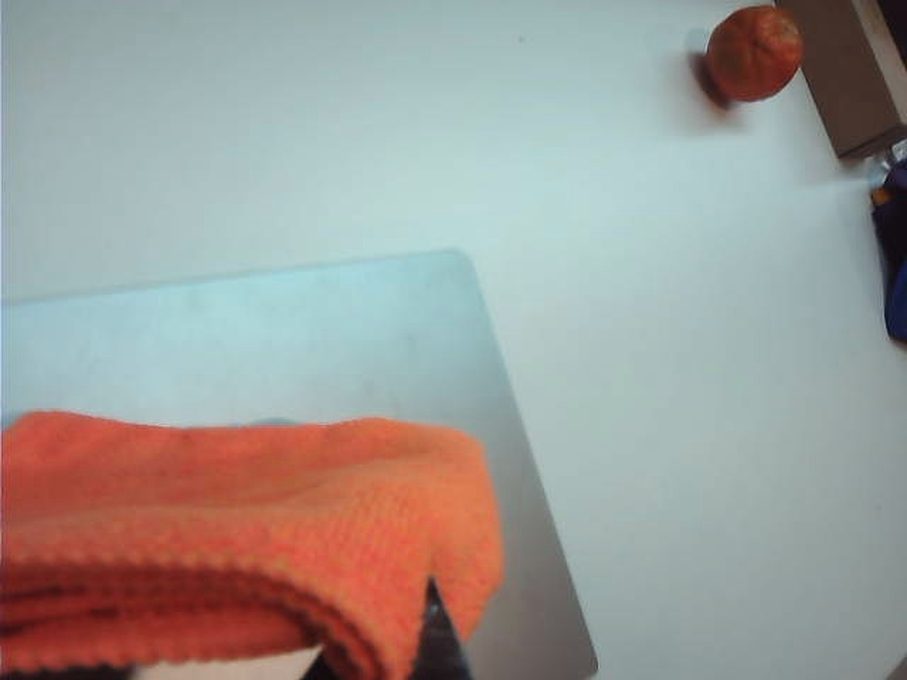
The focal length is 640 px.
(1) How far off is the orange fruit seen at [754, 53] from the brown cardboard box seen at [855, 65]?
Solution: Estimated: 8.2 inches.
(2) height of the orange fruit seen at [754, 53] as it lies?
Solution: I'd say 2.9 inches.
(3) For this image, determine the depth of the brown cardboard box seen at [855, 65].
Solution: 26.3 inches, roughly.
